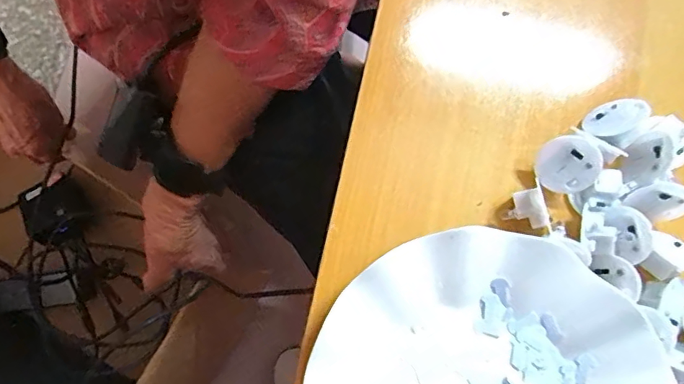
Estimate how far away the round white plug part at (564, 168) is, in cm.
27.9
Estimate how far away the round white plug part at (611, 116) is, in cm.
28.8
